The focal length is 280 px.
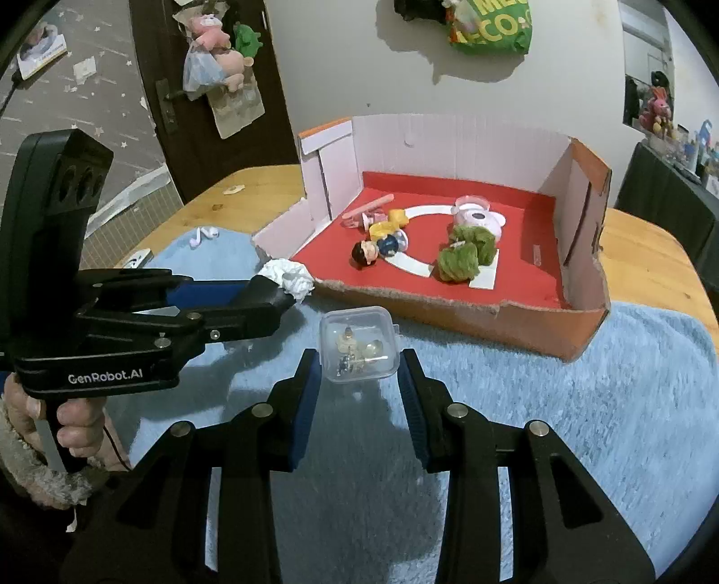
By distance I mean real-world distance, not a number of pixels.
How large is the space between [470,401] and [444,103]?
127.8 centimetres

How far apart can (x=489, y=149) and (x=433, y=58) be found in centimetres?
104.1

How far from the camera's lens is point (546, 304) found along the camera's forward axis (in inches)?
6.98

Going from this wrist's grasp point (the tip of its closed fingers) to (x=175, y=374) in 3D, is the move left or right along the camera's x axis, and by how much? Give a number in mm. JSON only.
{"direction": "left", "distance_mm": 69}

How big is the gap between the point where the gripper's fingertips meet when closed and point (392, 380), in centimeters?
5.3

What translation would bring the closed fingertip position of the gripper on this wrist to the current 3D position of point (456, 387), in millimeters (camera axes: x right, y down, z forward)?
(62, 27, 30)

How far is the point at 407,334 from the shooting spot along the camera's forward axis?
0.196 meters

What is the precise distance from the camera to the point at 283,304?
15.1cm

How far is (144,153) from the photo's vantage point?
0.736 meters

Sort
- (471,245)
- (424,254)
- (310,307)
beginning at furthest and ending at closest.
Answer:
1. (424,254)
2. (310,307)
3. (471,245)

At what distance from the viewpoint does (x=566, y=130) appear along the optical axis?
785mm

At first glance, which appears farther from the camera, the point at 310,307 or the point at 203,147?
the point at 203,147

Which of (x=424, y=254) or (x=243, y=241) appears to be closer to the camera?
(x=424, y=254)

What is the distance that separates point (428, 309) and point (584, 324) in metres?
0.100

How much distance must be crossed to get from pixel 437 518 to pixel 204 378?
192 millimetres

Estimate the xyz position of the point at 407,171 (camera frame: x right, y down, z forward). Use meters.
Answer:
(0.065, -0.149, 0.334)

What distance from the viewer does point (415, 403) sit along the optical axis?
3.36 inches

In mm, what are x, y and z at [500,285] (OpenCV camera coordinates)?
(118, -1, 207)

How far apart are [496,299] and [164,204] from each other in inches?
46.46

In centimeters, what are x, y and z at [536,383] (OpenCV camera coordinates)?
(11.8, 6.4, 14.7)

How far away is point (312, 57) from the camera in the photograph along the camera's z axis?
107.6 cm

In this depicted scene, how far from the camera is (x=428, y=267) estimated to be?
0.240 m

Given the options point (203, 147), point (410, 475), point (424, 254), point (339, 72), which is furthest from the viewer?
point (339, 72)

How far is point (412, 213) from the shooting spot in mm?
314

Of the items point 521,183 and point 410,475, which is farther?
point 521,183

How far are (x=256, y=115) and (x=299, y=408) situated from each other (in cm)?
156.2

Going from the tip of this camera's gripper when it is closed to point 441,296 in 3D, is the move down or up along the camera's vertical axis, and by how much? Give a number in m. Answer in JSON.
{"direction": "up", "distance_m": 0.029}
